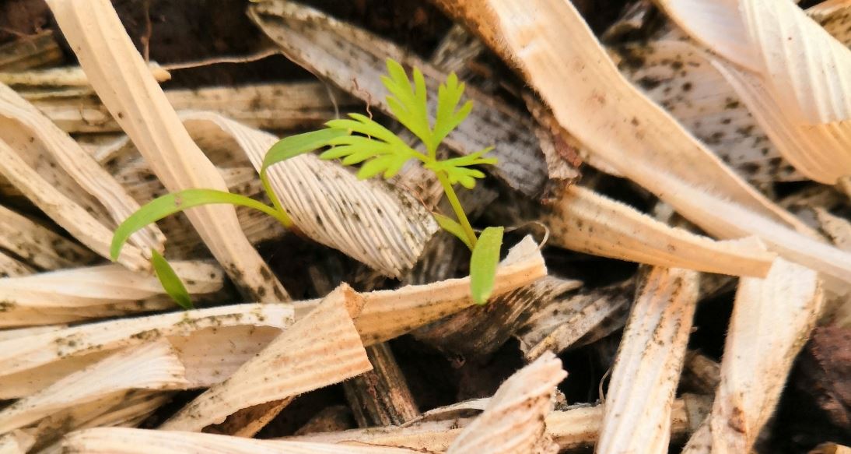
Prompt: Say the depth of the pale beige husk @ (213, 100).
Response: Maybe 12.8 cm.

Prompt: How long would a straight line from the green stem @ (457, 209) to the thin green blade @ (178, 206) be?
Response: My estimate is 3.0 cm.

Prompt: the green stem @ (457, 209) further than 9 cm from cam
Response: yes

Prompt: What is the distance between the camera and the thin green blade @ (178, 206)?
Response: About 10.8 cm from the camera.

Prompt: Range to point (546, 54)?
Response: Roughly 11.9 cm from the viewpoint.

Prompt: Find the depth of point (712, 283).
Response: Roughly 12.0 cm from the viewpoint.

